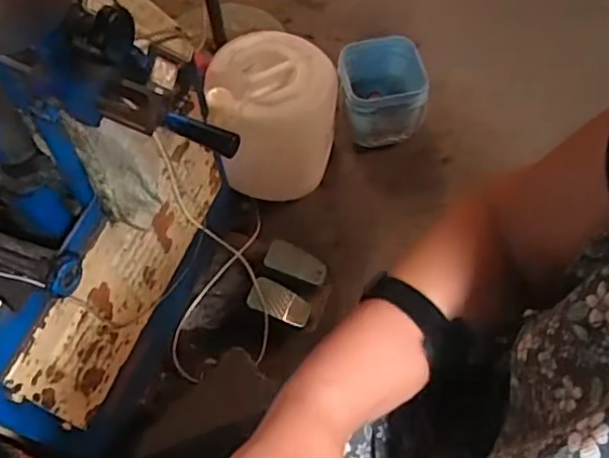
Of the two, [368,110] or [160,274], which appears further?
[368,110]

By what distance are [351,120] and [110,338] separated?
35.12 inches

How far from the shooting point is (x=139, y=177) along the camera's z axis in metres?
0.928

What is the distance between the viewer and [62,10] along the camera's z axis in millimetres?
869

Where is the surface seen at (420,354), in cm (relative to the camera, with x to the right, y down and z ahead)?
(7.2, 7.8, 38.0)

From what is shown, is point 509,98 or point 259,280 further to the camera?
point 509,98

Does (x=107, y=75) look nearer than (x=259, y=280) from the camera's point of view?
Yes

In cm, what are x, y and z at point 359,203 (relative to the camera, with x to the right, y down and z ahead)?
(14.3, -6.7, 160.1)

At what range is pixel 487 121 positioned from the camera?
1.858 metres

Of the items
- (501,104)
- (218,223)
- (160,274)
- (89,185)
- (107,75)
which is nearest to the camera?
(107,75)

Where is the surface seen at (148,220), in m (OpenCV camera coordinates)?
(-0.248, -0.013, 0.969)

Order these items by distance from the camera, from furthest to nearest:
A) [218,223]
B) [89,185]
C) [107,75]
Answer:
[218,223], [89,185], [107,75]

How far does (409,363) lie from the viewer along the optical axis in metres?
0.377

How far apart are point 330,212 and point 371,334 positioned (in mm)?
1245

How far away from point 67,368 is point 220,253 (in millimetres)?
527

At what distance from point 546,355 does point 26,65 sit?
23.13 inches

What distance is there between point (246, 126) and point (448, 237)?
3.313ft

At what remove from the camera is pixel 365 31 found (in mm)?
2140

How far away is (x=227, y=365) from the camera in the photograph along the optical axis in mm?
1200

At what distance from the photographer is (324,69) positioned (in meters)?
1.484

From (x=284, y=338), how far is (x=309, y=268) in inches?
6.94

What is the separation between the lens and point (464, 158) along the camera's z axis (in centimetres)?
182.3

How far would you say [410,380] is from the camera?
37.9 cm
